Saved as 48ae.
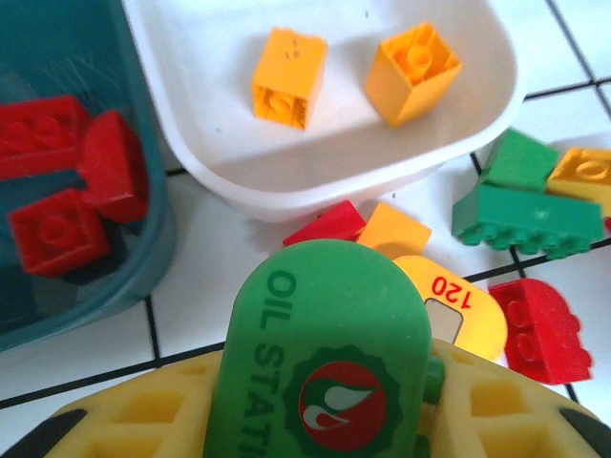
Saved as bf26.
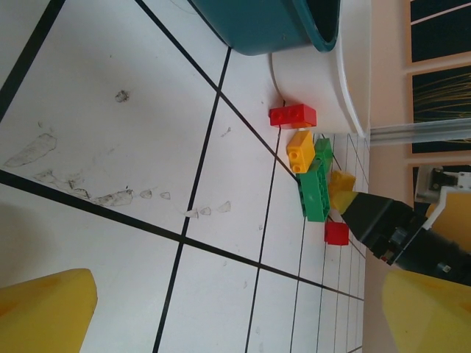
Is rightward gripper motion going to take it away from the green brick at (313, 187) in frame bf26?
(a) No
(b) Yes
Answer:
a
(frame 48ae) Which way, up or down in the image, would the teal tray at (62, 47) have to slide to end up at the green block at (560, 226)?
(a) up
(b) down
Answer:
b
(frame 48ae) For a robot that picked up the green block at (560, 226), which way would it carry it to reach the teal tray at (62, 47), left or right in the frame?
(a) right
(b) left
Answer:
b
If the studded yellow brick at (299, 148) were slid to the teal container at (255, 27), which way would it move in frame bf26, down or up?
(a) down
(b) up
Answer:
b
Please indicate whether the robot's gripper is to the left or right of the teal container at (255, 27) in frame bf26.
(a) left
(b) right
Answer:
a
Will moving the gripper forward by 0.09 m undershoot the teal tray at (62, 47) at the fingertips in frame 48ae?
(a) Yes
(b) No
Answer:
a
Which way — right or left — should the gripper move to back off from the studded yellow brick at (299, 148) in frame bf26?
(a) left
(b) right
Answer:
a
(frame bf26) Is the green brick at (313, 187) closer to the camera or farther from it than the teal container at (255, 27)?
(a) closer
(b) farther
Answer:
b
